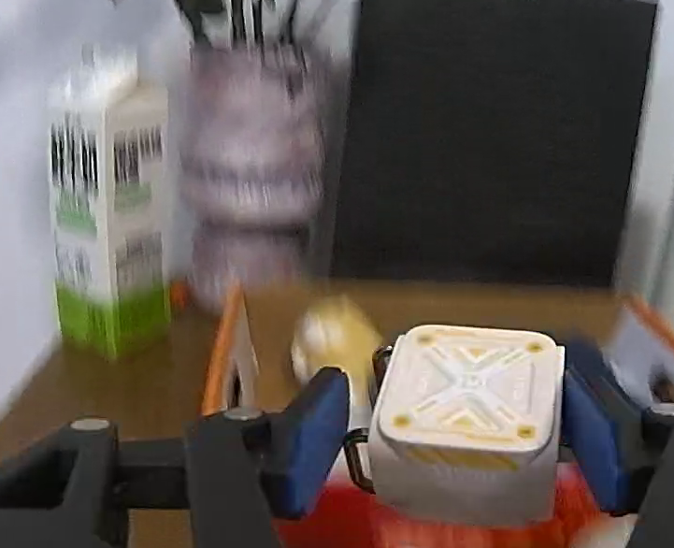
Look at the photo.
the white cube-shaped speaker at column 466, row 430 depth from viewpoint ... 13.5 cm.
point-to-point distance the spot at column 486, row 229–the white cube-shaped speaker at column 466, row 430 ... 47.7 cm.
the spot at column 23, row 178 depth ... 72.9 cm.
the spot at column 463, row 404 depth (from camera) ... 14.0 cm.
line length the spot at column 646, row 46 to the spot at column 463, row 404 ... 49.1 cm.
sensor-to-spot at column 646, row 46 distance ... 51.8 cm.
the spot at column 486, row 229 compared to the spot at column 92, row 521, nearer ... The spot at column 92, row 521.
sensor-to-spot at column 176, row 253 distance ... 70.9 cm.
